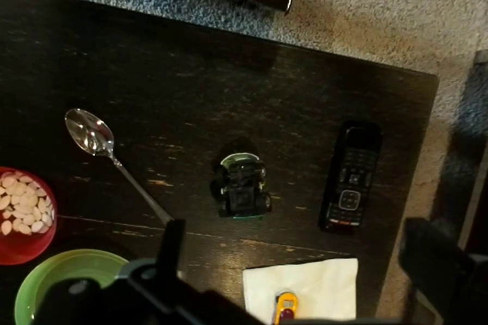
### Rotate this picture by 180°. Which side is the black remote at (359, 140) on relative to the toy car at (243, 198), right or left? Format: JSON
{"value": "left"}

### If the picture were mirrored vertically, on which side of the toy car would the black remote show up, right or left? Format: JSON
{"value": "right"}

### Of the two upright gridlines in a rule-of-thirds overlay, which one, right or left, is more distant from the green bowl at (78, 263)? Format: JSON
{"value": "right"}

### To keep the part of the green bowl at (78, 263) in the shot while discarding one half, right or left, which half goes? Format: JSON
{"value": "right"}

